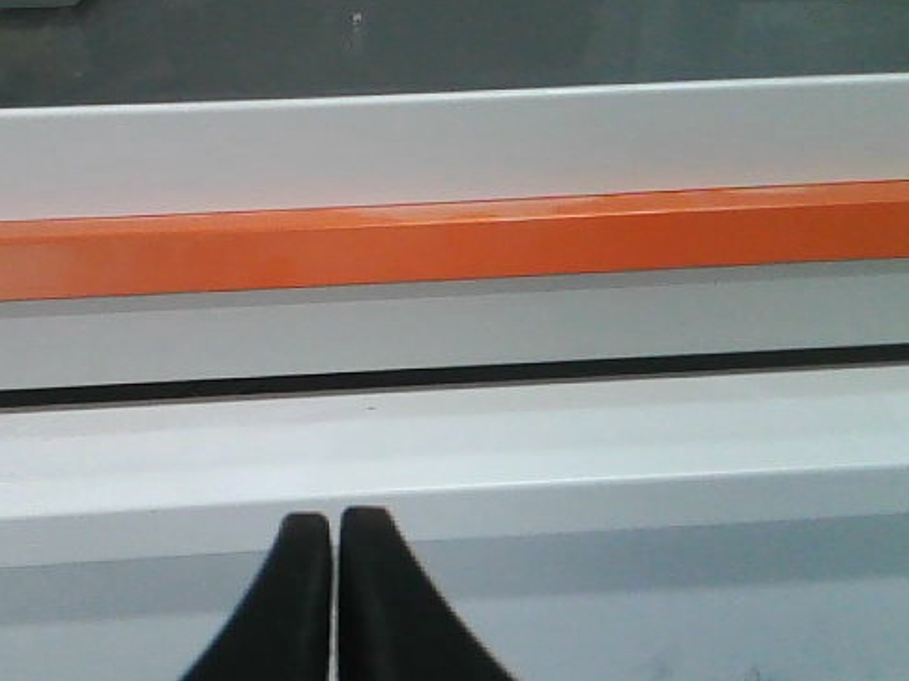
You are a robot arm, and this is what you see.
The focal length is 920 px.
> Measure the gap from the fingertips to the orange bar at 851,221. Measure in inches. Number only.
10.5
